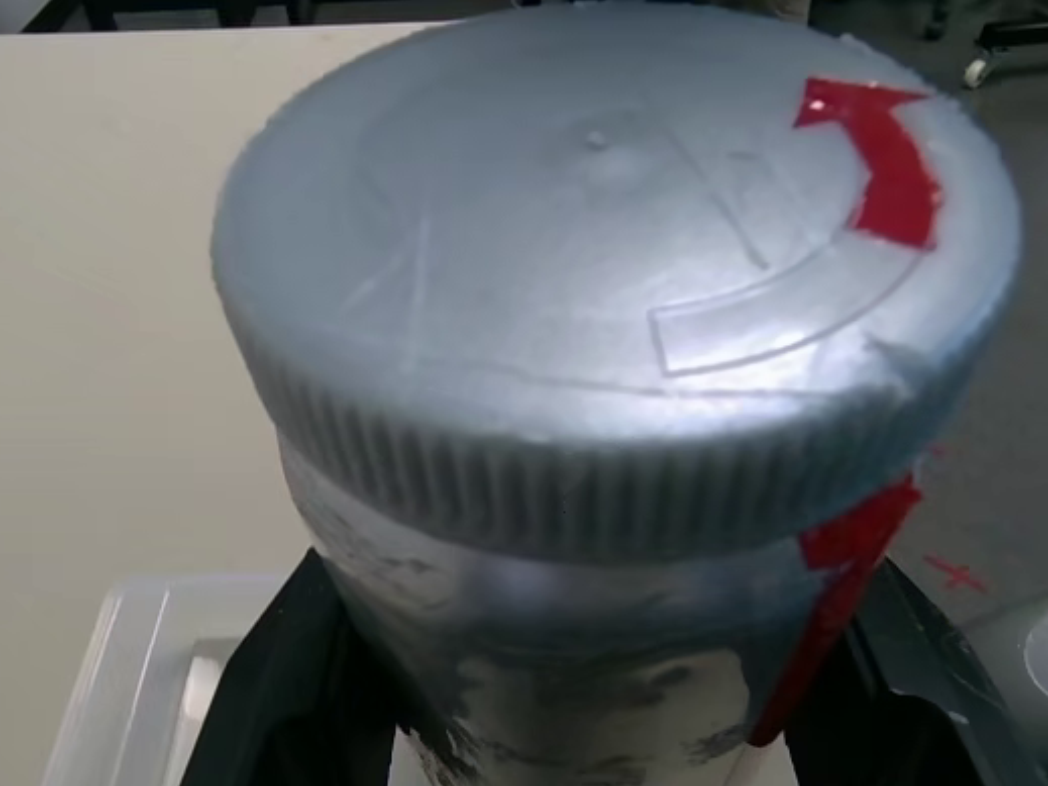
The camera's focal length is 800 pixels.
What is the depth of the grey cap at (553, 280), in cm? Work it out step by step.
Physical span ≈ 5.8 cm
Endpoints: (217, 280), (1008, 280)
Span in pixels = 1008 - 217 = 791 px
Depth = focal length × physical span / span in pixels = 800 × 5.8 / 791 = 5.9 cm
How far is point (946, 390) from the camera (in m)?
0.056
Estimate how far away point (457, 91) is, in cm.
7.0
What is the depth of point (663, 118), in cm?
6.7
